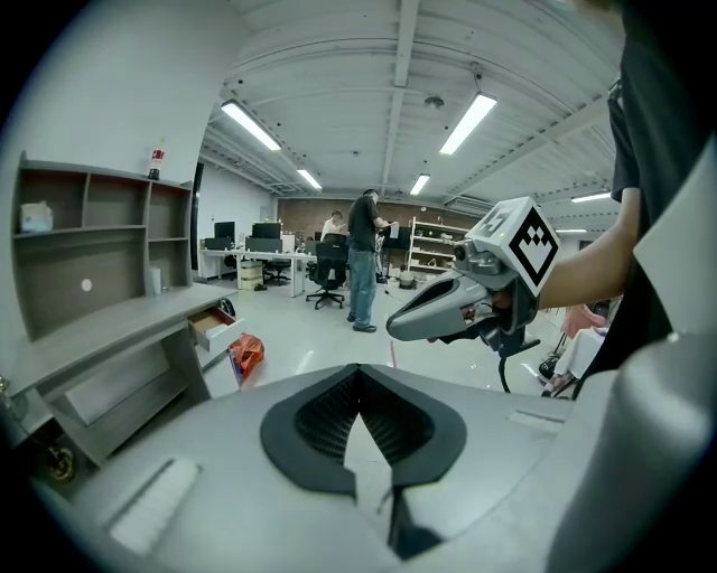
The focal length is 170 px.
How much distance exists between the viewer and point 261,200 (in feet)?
15.083

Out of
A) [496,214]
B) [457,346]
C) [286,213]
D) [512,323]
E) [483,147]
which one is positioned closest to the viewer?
[512,323]

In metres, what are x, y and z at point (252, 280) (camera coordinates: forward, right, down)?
(3.042, -2.139, -0.037)

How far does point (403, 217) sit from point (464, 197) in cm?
184.8

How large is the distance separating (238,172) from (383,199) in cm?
398.3

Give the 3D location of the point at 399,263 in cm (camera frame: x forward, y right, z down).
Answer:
(486.2, 116.7, -55.0)

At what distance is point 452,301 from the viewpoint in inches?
5.99

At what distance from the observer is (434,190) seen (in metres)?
4.342

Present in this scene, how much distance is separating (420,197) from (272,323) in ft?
16.342

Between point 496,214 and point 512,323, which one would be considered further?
point 496,214

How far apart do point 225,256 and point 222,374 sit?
154.69 inches

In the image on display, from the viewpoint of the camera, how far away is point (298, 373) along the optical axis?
47.24 inches

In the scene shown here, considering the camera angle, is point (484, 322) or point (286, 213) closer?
point (484, 322)

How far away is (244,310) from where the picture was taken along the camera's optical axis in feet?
6.957

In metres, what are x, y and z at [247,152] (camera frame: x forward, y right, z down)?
(2.471, -2.229, -2.570)

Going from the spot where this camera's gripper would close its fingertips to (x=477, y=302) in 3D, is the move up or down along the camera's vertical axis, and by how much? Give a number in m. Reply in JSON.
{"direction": "up", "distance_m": 0.033}

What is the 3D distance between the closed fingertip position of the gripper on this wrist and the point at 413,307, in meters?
0.103

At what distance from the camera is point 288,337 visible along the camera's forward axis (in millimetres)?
1671

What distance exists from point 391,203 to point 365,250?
141.08 inches

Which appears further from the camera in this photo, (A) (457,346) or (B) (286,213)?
(B) (286,213)

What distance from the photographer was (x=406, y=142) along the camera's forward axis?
2404mm

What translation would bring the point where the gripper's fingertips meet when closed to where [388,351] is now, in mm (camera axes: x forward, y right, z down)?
(1490, 277, 647)

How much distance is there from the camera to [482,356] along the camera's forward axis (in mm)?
1529

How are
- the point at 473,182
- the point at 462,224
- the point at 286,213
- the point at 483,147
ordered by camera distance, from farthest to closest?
1. the point at 286,213
2. the point at 462,224
3. the point at 473,182
4. the point at 483,147

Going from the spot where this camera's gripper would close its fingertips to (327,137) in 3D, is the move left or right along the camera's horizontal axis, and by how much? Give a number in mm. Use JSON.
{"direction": "left", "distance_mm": 577}

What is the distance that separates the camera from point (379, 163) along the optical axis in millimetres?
3297

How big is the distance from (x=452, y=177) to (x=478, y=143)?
1.476 meters
